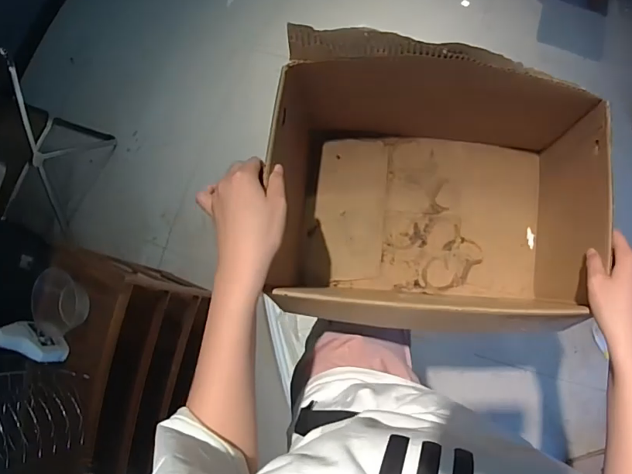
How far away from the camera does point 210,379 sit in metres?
0.418

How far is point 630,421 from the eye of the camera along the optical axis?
0.343 metres

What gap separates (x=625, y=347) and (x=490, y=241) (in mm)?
300

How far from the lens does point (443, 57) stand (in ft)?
1.465

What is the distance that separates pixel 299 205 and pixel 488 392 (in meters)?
1.097

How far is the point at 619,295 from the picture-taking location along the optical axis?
0.373 meters

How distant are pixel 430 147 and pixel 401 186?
0.072 m

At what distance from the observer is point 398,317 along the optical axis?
497mm

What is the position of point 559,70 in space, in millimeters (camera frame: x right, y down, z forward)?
(905, -661, 1574)

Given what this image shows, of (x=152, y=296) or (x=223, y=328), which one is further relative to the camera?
(x=152, y=296)

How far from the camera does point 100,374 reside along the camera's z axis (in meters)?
0.934

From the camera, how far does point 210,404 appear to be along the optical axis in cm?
41.4

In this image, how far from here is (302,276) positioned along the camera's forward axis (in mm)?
665

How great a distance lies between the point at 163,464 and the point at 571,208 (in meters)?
0.525

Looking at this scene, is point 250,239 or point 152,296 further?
point 152,296

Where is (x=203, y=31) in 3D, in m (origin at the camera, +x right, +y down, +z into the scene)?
(-0.504, -0.837, 1.813)

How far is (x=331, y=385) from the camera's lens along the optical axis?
23.99 inches

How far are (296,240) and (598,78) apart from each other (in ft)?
5.108

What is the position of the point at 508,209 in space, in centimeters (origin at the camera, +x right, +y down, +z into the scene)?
(27.5, -4.1, 64.4)

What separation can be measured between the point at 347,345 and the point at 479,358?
95.0 centimetres
